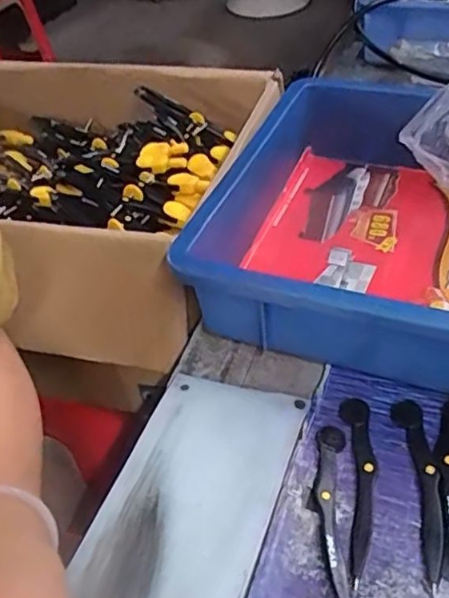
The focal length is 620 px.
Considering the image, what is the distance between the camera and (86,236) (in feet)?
1.48

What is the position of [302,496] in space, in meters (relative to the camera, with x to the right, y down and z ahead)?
(0.045, 0.114, 0.350)

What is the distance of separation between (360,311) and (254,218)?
9.14 inches

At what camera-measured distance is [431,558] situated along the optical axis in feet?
1.05

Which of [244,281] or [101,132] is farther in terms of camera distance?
[101,132]

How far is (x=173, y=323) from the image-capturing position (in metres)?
0.47

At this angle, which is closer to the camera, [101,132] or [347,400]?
[347,400]

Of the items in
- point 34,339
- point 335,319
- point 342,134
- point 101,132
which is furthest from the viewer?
point 101,132

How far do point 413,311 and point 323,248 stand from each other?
17.1 cm

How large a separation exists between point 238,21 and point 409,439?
238.1cm

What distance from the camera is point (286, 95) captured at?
0.56 m

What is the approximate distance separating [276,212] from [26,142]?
0.986 ft

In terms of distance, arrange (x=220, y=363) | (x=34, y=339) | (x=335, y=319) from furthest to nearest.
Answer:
(x=34, y=339) > (x=220, y=363) > (x=335, y=319)

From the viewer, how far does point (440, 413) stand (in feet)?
1.27

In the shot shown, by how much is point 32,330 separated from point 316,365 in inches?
9.39

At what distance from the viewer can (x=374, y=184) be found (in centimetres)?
56.1

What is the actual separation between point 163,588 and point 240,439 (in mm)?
98

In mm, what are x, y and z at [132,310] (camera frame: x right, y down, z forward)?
(-70, 9, 472)

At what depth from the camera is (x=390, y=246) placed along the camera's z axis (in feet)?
1.64

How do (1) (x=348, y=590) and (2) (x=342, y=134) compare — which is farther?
(2) (x=342, y=134)

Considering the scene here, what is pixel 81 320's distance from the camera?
49.2 centimetres

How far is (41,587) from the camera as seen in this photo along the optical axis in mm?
277

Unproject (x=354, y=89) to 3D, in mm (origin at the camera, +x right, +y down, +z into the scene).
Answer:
(115, -184, 547)
